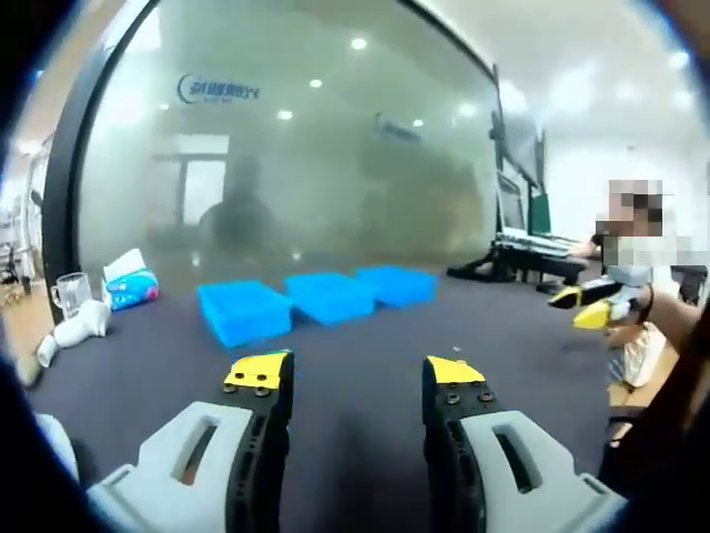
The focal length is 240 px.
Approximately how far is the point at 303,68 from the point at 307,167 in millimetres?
349

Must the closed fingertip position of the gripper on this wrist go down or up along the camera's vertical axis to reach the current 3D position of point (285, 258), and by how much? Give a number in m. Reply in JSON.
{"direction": "up", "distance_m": 0.057}

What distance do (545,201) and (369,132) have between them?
1.101 m

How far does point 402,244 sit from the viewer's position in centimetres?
84.6

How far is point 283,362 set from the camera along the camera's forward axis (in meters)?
0.093

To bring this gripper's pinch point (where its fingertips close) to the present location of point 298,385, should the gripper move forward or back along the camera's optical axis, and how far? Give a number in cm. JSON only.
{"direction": "forward", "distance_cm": 10.5}

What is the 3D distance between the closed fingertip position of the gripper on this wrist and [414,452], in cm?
11.1

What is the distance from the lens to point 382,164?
0.752 meters

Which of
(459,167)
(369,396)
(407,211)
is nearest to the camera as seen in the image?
(369,396)

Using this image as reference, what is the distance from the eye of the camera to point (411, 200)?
848 millimetres

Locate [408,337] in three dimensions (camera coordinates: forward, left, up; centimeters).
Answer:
(36.0, -7.4, -12.2)

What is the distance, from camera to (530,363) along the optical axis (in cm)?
23.6

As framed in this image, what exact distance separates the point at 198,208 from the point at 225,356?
38.1cm

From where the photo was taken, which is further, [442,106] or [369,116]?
[442,106]

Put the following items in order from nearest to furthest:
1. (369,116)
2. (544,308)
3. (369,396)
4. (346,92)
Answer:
(369,396) < (544,308) < (346,92) < (369,116)

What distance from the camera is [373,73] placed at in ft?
2.211

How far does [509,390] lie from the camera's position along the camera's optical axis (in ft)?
0.640

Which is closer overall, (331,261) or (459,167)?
(331,261)

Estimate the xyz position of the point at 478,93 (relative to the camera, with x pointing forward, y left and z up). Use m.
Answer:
(1.099, -0.751, 1.077)

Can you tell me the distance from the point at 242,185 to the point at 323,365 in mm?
470

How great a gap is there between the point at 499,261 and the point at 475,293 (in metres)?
0.216

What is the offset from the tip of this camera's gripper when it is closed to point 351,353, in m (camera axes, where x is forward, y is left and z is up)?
(0.185, 0.013, -0.079)

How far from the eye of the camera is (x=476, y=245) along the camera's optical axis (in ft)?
3.866

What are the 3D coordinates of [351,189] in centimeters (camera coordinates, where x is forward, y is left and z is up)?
(69.8, 3.5, 21.8)

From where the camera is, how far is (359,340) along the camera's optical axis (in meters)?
0.350

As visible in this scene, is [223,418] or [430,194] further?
[430,194]

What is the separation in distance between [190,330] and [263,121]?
0.533 metres
